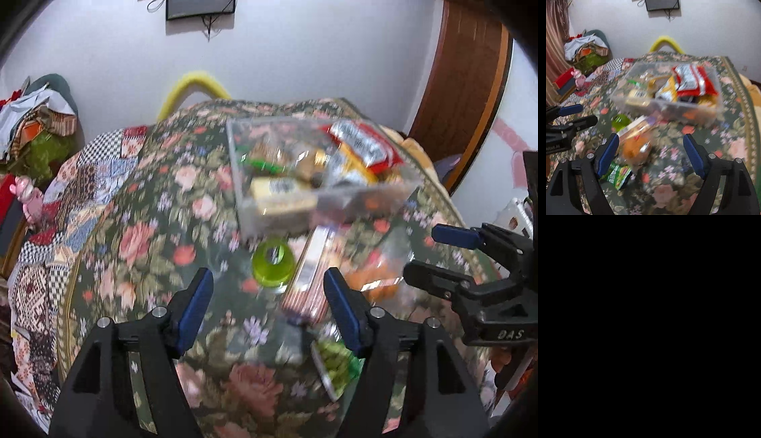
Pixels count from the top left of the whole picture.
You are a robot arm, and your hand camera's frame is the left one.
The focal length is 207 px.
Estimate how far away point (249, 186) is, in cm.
24.5
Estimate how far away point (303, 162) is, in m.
0.228
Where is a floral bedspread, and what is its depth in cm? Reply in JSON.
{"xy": [151, 236], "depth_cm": 22.9}
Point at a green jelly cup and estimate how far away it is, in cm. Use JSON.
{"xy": [273, 263], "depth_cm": 19.3}
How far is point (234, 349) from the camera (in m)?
0.167
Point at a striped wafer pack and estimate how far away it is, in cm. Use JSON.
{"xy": [311, 279], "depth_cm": 18.9}
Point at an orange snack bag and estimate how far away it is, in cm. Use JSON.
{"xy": [373, 283], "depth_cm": 16.2}
